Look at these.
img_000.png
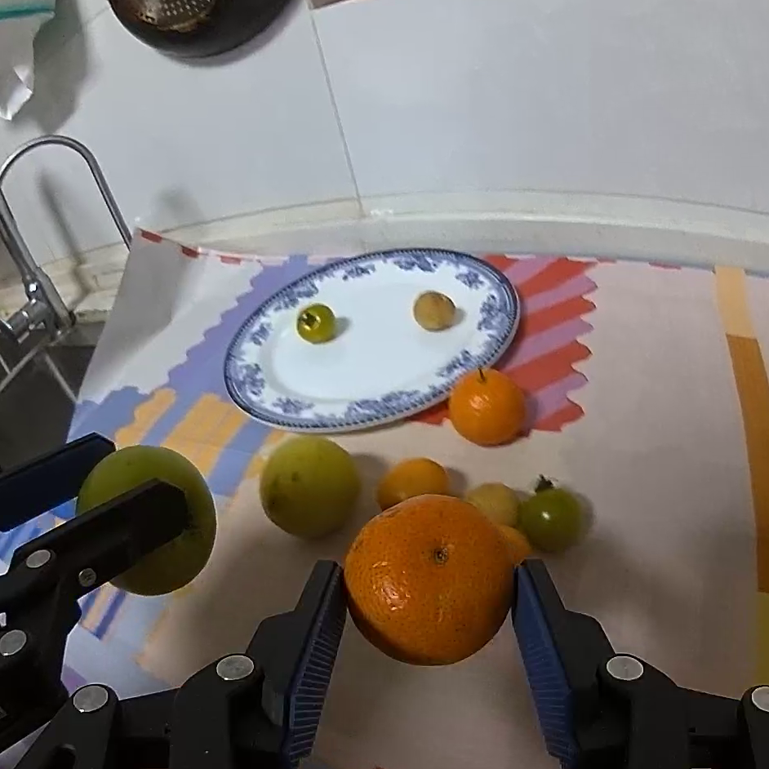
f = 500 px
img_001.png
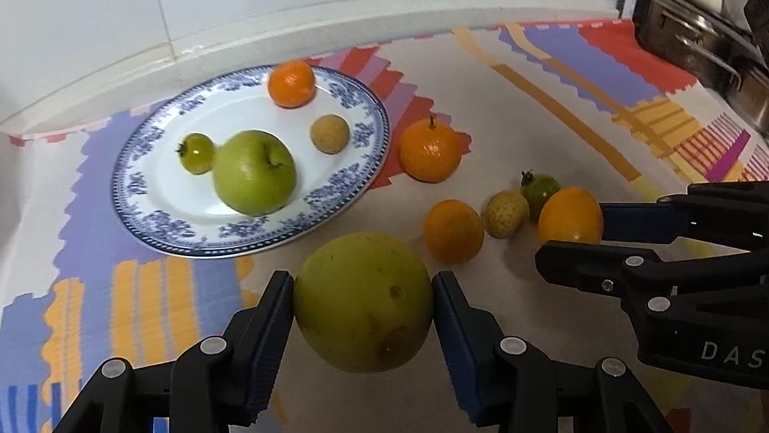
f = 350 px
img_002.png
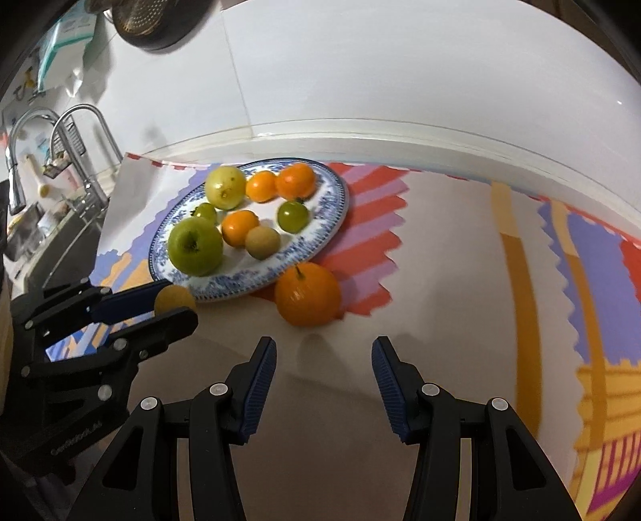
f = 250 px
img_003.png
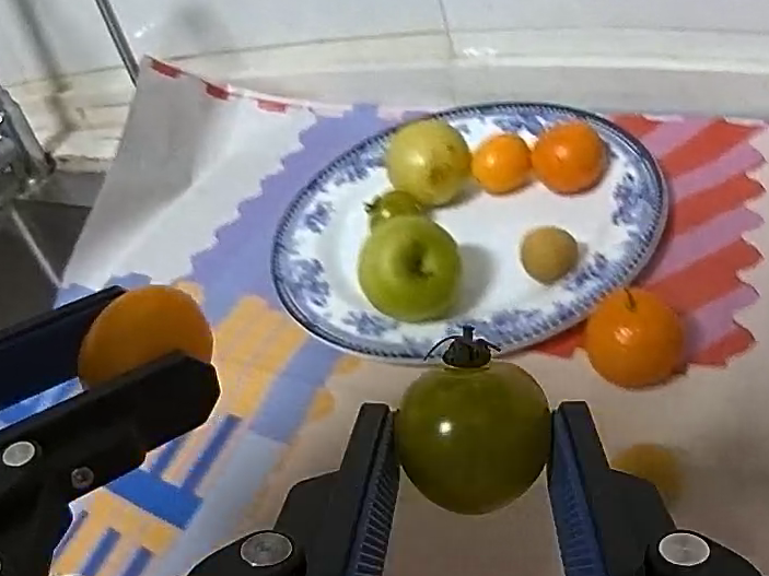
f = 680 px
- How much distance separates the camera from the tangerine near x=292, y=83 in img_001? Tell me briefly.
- 27.2 centimetres or so.
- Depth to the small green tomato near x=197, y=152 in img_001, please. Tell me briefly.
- Somewhere near 22.4 centimetres.
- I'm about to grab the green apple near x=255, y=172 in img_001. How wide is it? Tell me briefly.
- 4.8 centimetres or so.
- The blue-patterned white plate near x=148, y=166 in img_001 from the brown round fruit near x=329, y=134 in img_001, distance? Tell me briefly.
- Just about 14.5 centimetres.
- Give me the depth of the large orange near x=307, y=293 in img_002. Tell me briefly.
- Estimated at 13.9 centimetres.
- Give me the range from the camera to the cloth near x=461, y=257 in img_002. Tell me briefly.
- 17.7 centimetres, roughly.
